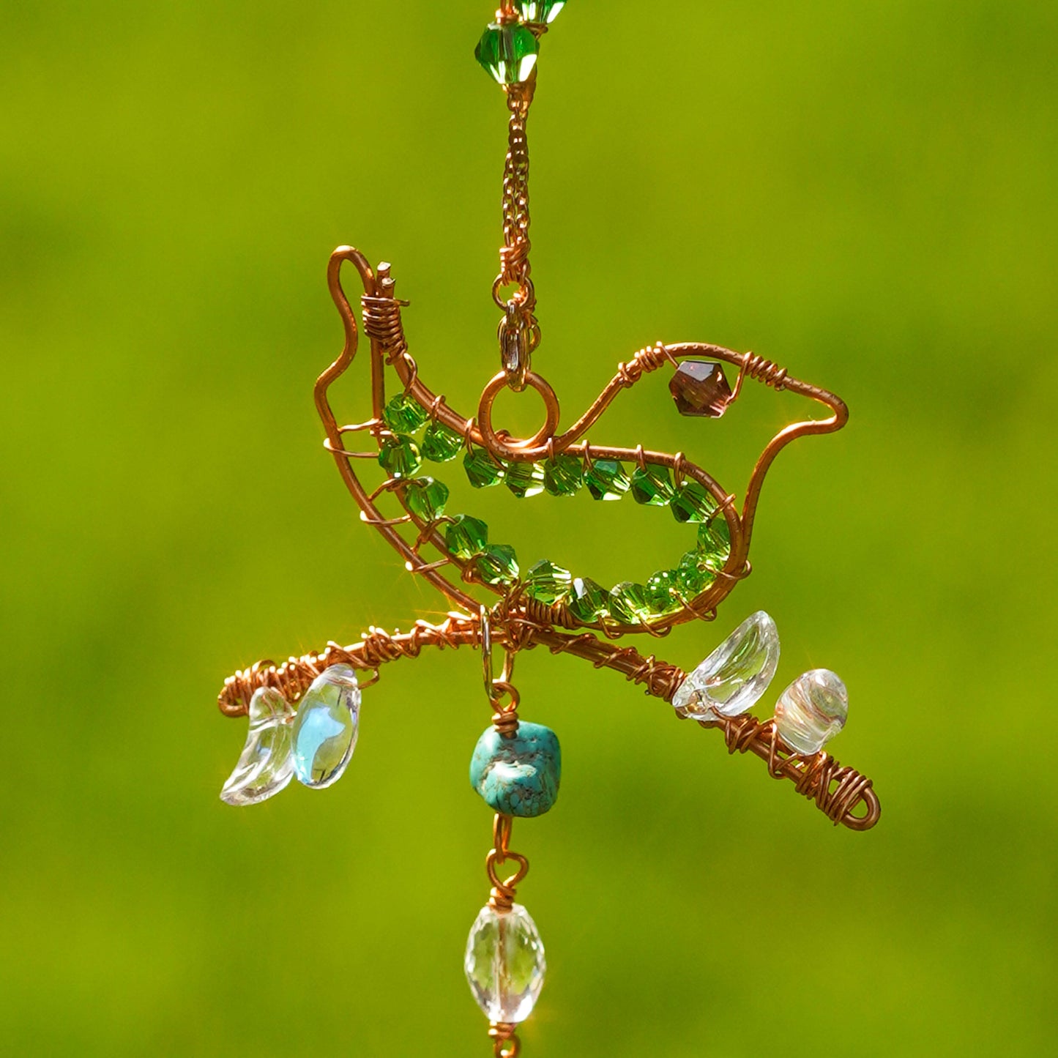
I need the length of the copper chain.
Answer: 2.9 cm
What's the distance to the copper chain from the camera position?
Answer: 24.9 cm
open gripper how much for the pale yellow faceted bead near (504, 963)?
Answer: 0.8 cm
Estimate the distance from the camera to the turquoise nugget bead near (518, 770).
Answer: 25.3 cm
